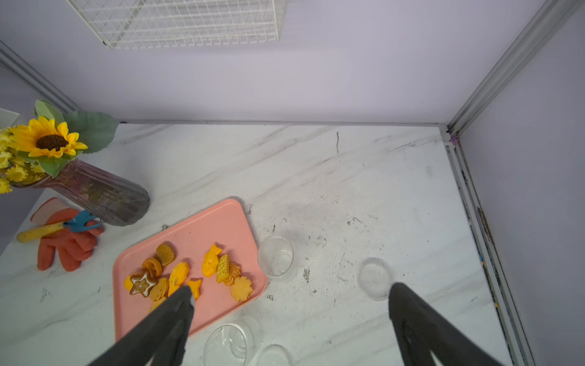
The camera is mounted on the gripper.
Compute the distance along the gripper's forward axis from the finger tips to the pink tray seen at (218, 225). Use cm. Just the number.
32.9
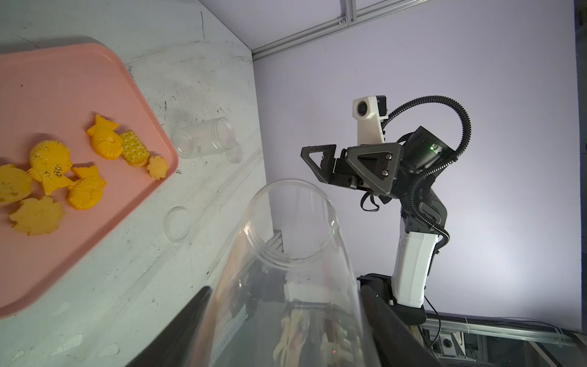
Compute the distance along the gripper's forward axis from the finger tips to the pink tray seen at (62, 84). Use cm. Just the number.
24.3
